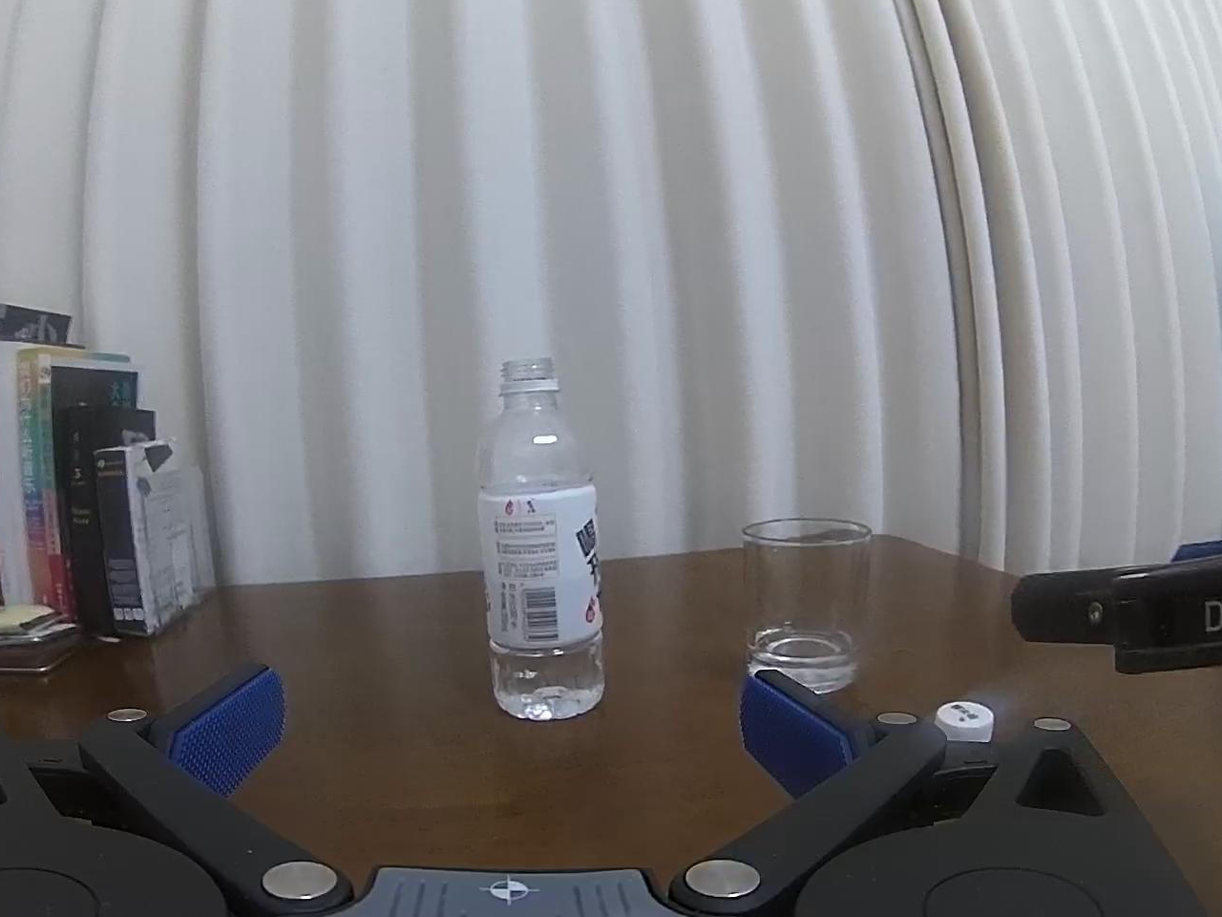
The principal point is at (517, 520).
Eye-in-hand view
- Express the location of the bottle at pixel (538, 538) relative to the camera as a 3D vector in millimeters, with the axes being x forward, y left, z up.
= 332, -12, -13
